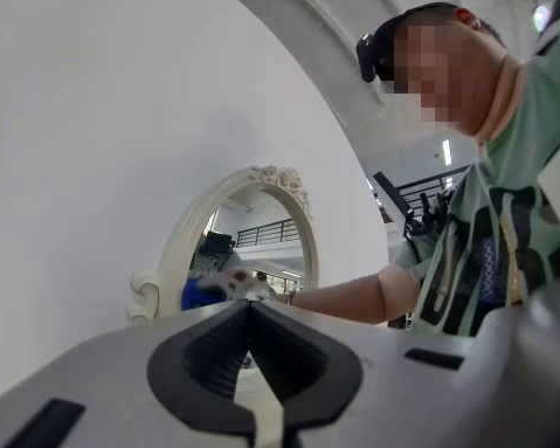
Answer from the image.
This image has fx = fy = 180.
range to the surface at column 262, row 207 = 55.1 centimeters
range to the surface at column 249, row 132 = 53.9 centimeters
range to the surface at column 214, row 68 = 47.8 centimeters
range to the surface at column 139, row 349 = 4.7 centimeters
